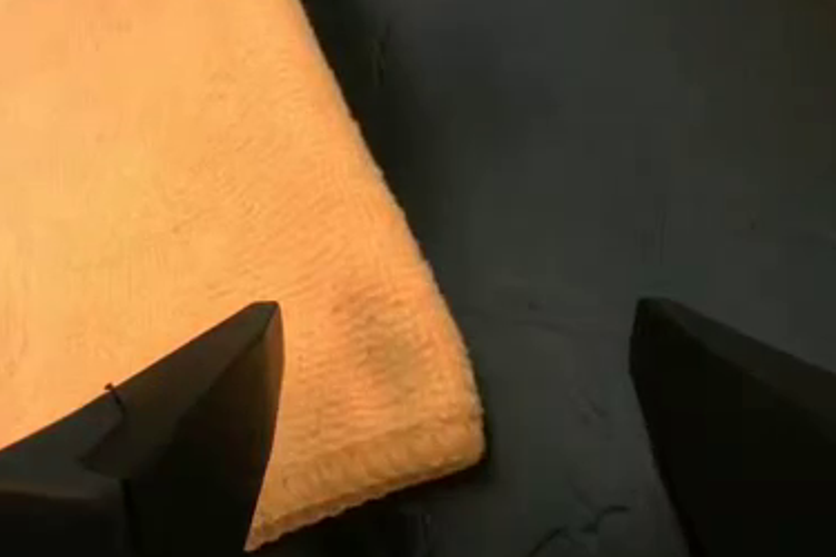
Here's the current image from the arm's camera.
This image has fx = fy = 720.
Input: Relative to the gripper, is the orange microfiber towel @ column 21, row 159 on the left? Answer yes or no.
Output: Yes
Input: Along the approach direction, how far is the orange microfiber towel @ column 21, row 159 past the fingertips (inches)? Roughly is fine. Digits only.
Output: 2
